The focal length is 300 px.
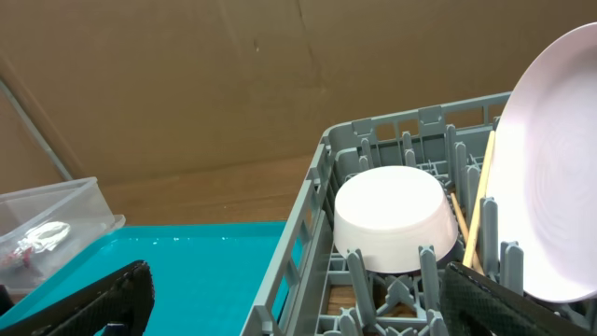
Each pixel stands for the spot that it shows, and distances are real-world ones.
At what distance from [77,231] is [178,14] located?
0.449 metres

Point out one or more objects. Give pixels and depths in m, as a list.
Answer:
- rack wall [312,224]: 0.320 m
- plate [550,168]: 0.240 m
- bowl [396,219]: 0.247 m

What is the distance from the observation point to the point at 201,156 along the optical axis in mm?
741

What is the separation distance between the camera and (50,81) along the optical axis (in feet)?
2.480

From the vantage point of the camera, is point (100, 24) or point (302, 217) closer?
point (302, 217)

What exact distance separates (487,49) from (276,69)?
36.9 cm

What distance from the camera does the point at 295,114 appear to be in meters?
0.630

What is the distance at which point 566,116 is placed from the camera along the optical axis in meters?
0.230

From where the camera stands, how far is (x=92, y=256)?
520mm

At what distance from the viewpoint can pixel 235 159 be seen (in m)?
0.719

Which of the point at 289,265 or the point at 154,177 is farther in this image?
the point at 154,177

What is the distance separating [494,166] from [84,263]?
2.000ft

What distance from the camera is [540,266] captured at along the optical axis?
216 millimetres

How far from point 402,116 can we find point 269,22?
1.008 ft

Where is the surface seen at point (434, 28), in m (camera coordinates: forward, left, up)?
(0.502, -0.231, 0.231)

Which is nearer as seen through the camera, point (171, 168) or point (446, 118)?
point (446, 118)

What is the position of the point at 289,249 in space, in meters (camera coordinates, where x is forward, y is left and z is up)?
(0.250, 0.005, -0.068)

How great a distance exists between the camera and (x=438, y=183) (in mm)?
274
